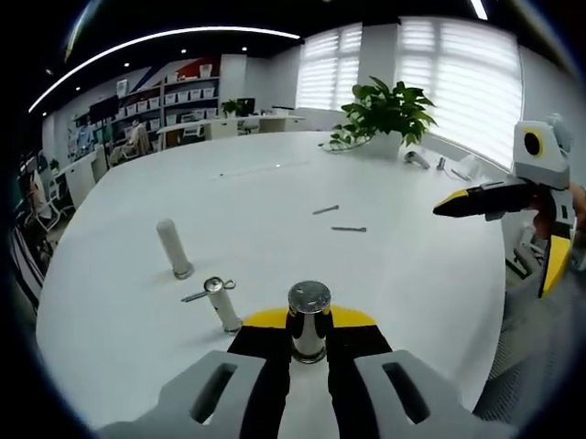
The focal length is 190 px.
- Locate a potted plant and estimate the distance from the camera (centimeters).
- [385, 113], 63 centimetres
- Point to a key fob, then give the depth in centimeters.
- There isn't a key fob in this view.
